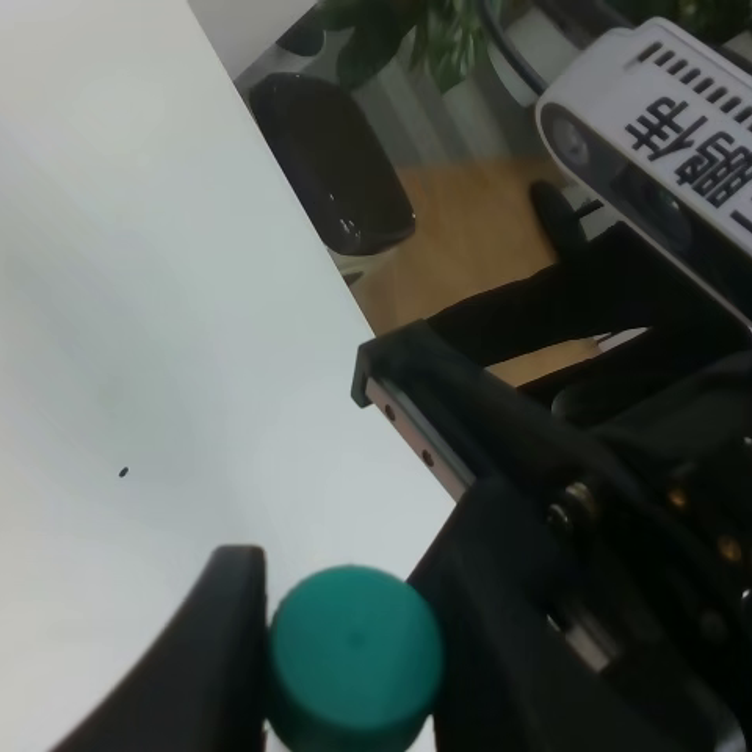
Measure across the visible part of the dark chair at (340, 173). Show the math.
Physical size ~ 26.1 cm
Edge pixels: (282, 72), (386, 253)
Size in pixels = sqrt((386 - 282)**2 + (253 - 72)**2) = 209 px
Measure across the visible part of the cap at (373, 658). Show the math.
Physical size ~ 1.8 cm
Edge pixels: (270, 658), (442, 658)
Size in pixels = 442 - 270 = 172 px
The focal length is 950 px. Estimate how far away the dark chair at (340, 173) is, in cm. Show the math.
Depth = focal length * physical size / size in pixels = 950 * 26.1 / 209 = 118.6 cm
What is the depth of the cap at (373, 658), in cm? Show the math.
Depth = focal length * physical size / size in pixels = 950 * 1.8 / 172 = 9.9 cm
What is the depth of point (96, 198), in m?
0.558
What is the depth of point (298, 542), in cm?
54.9
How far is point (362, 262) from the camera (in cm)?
123.0
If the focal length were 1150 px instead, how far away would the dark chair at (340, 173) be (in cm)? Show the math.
Depth = focal length * physical size / size in pixels = 1150 * 26.1 / 209 = 143.6 cm
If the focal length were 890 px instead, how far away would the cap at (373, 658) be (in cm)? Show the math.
Depth = focal length * physical size / size in pixels = 890 * 1.8 / 172 = 9.3 cm
